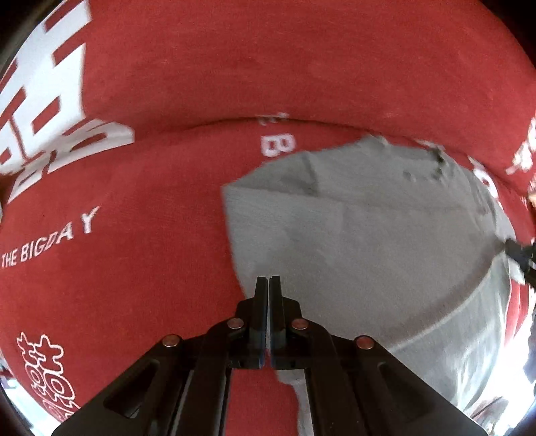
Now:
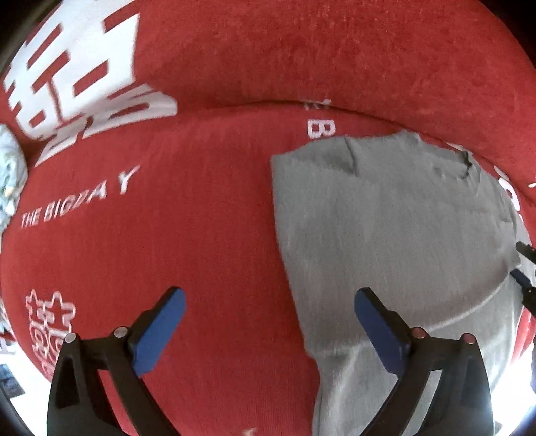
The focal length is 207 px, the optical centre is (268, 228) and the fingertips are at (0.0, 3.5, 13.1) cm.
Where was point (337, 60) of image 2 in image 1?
[289, 72]
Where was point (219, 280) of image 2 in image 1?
[188, 320]
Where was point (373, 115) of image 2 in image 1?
[335, 123]
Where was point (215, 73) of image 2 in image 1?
[162, 99]
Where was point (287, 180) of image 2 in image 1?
[240, 211]
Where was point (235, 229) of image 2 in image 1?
[195, 267]
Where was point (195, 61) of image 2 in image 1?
[140, 90]
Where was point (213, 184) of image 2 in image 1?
[170, 219]
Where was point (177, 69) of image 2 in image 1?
[124, 100]
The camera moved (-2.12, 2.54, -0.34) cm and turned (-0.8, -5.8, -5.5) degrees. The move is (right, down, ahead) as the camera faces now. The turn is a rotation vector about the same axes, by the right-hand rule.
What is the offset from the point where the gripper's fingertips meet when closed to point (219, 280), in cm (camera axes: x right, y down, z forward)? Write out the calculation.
Same point in image 1: (188, 320)
Lens distortion: too large to triangulate
Estimated depth ~ 18.2 cm
Right of the camera ~ -4.5 cm
Down from the camera ~ 4.8 cm
From the fingertips = (right, down, depth) - fingertips = (-4.5, 4.8, 18.2) - (0.0, 3.5, 13.1) = (-4.5, 1.3, 5.1) cm
Is that point where the fingertips would close? no
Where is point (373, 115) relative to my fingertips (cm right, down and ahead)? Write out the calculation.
Same point in image 1: (335, 123)
Lens distortion: too large to triangulate
Estimated depth ~ 23.3 cm
Right of the camera ~ 14.9 cm
Down from the camera ~ -16.0 cm
From the fingertips = (right, down, depth) - fingertips = (14.9, -16.0, 23.3) - (0.0, 3.5, 13.1) = (14.9, -19.5, 10.2) cm
Is that point where the fingertips would close? no
